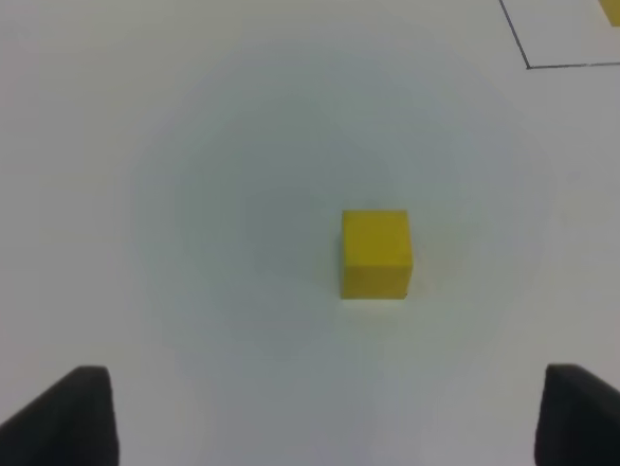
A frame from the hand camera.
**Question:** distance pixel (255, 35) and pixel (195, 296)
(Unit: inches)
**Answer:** 9.6 in

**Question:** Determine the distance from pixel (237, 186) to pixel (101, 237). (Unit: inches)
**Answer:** 3.7 in

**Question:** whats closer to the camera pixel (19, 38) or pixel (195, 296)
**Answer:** Pixel (195, 296)

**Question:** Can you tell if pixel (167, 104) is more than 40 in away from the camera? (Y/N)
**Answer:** N

